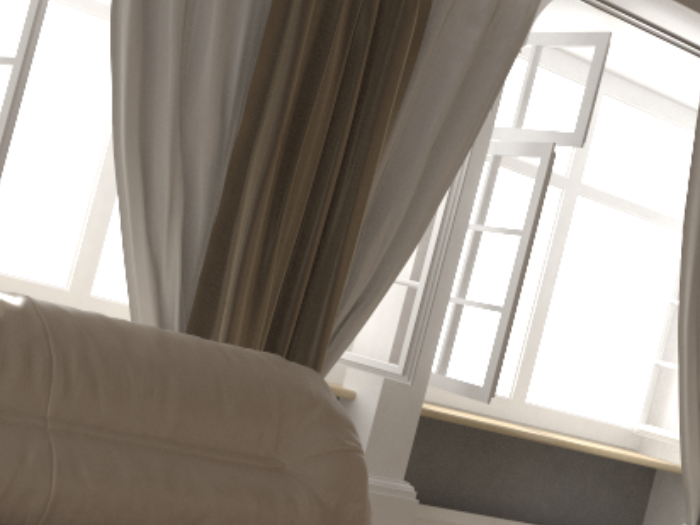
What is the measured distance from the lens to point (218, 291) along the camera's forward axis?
414 centimetres

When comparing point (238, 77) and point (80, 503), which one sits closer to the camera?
point (80, 503)

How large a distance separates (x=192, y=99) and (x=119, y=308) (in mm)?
1118

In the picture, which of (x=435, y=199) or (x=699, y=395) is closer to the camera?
(x=435, y=199)

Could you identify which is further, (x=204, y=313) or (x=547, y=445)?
(x=547, y=445)

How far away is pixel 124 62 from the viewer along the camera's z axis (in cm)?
394

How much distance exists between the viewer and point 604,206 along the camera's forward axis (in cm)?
642

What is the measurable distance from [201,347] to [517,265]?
6.39 ft

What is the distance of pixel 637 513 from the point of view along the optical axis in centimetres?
658

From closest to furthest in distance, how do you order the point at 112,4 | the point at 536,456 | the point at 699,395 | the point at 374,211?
the point at 112,4 < the point at 374,211 < the point at 699,395 < the point at 536,456

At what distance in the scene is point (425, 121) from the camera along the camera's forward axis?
181 inches

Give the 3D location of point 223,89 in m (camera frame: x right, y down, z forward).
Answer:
(-0.35, -0.48, 4.15)

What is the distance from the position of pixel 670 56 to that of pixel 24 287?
261 centimetres

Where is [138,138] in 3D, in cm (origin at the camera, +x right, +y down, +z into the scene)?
(-57, -33, 399)

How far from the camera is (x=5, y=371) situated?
3.01m

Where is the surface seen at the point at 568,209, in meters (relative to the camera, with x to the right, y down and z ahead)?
(0.89, -0.22, 6.24)

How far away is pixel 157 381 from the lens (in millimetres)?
3266

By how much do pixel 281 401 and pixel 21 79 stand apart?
1151mm

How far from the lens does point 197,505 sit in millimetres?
3210

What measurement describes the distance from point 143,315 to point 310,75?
821mm

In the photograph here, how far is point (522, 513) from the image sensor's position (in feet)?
20.2

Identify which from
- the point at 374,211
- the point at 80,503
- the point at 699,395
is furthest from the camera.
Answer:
the point at 699,395

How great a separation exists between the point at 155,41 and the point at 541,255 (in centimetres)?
261
